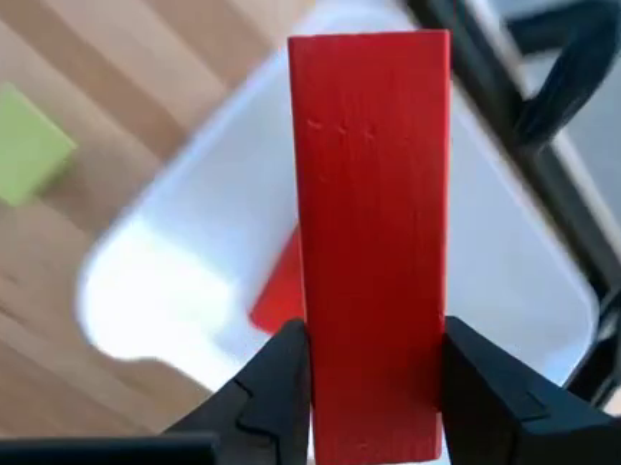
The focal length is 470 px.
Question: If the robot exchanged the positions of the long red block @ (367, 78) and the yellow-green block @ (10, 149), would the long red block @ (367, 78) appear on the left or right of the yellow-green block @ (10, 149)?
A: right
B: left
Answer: B

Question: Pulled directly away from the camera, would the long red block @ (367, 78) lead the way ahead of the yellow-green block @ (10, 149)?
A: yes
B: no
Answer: B

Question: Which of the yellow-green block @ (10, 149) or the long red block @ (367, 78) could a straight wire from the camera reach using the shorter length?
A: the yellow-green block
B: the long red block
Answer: B

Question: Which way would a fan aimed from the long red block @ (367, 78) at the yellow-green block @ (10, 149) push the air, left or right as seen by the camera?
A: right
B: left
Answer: B

